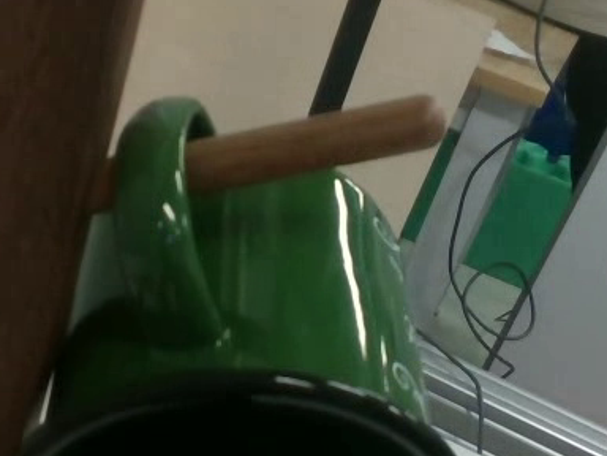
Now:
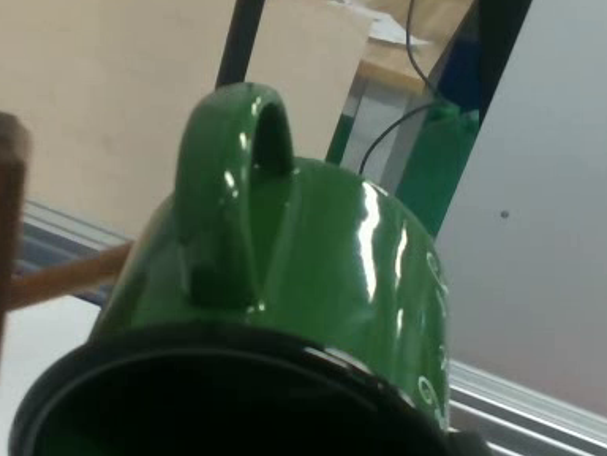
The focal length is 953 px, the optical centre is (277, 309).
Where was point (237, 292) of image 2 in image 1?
moved
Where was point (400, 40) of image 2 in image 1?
[516, 53]
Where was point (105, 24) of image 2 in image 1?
[200, 9]
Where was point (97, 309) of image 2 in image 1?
hidden
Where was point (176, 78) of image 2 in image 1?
[271, 72]
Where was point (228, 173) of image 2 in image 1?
moved
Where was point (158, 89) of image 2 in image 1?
[251, 83]
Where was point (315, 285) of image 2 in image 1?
moved
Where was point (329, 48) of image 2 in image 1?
[444, 48]
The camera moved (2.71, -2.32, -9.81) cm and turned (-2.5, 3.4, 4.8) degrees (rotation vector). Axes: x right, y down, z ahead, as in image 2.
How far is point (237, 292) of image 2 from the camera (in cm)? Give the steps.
In image 1: it moved, so can't triangulate
Depth by eye ≈ 14.3 cm
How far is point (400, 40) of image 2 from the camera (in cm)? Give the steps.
In image 1: (516, 53)
Lens distortion: small
Corrected for the turn = (516, 53) rotated by (2.5, -3.4, -4.8) degrees = (436, -5)
Parallax in y = -5 − 40 = -45 px
Pixels from centre = -5 − 309 = -314 px
Depth = (focal length × move down − pixels from centre × move ahead) ÷ parallax = (953 × (-2.32) − (-314) × (-9.81)) ÷ (-45) = (-2210.96 − 3080.34) ÷ (-45) = -5291.3 ÷ (-45) = 117.6 cm
